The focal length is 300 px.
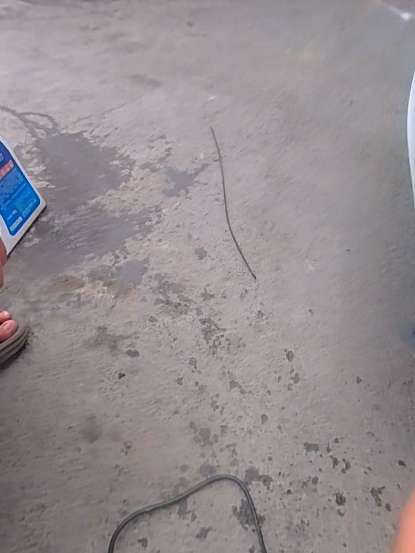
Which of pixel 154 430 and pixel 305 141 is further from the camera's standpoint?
pixel 305 141

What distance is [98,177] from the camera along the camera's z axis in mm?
850

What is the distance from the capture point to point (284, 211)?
29.57 inches

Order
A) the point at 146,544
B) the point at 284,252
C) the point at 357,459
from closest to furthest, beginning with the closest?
the point at 146,544 → the point at 357,459 → the point at 284,252

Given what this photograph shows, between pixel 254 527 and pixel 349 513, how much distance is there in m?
0.143

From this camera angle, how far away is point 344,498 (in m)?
0.446

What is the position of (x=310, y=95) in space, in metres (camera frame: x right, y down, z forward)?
(0.327, -0.577, 0.946)

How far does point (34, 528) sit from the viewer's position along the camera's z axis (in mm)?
414

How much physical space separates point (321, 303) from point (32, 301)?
596 millimetres

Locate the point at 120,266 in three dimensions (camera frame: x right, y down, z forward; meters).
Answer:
(-0.196, -0.022, 0.671)

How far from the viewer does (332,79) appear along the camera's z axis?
0.980 meters

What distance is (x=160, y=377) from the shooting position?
535 millimetres

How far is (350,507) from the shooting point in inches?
17.31

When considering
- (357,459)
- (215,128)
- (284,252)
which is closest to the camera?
(357,459)

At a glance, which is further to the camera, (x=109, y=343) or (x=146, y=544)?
(x=109, y=343)

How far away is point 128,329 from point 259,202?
457 millimetres

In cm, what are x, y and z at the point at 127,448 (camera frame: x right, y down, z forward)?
(-12.6, 27.2, 46.9)

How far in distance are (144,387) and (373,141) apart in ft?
2.948

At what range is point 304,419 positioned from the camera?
502 millimetres

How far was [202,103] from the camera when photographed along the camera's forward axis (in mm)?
1010

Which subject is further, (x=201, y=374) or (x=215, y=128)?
(x=215, y=128)

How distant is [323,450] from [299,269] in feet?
1.153

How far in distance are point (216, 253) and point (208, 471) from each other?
427 mm
